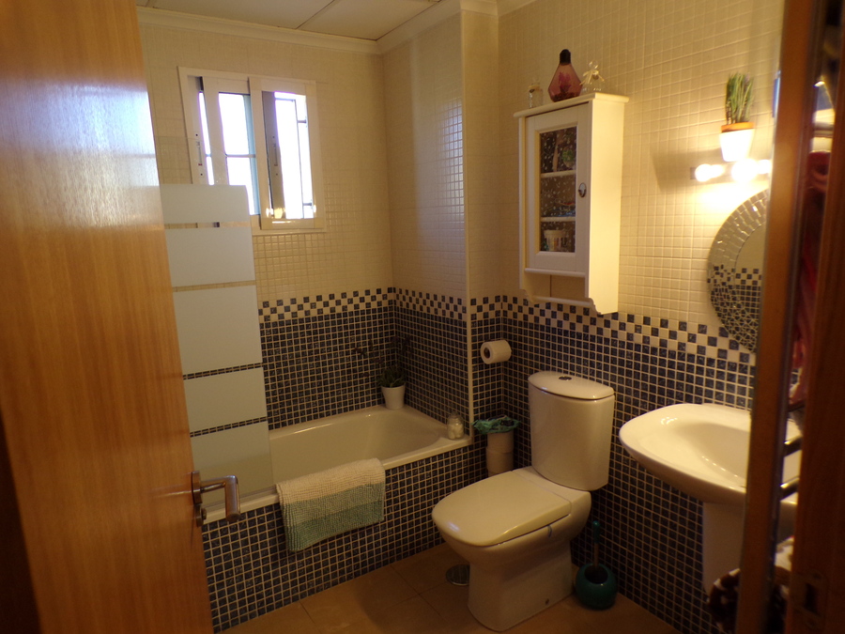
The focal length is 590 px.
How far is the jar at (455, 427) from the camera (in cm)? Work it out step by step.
Edge pixels: (454, 411), (455, 439)
True size ≈ 12.5 cm
Apparent size = √((455 − 454)² + (439 − 411)²) = 28 px
Depth = focal length × true size / apparent size = 590 × 12.5 / 28 = 263.4 cm
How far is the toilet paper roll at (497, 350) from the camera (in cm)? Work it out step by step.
Edge pixels: (479, 351), (511, 351)
True size ≈ 14.0 cm
Apparent size = 511 − 479 = 32 px
Depth = focal length × true size / apparent size = 590 × 14.0 / 32 = 258.1 cm
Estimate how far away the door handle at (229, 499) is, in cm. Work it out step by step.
Edge pixels: (199, 472), (199, 526)
True size ≈ 8.8 cm
Apparent size = 526 − 472 = 54 px
Depth = focal length × true size / apparent size = 590 × 8.8 / 54 = 96.1 cm
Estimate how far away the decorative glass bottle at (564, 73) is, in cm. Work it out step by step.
Edge pixels: (564, 49), (564, 100)
True size ≈ 17.9 cm
Apparent size = 100 − 49 = 51 px
Depth = focal length × true size / apparent size = 590 × 17.9 / 51 = 207.1 cm
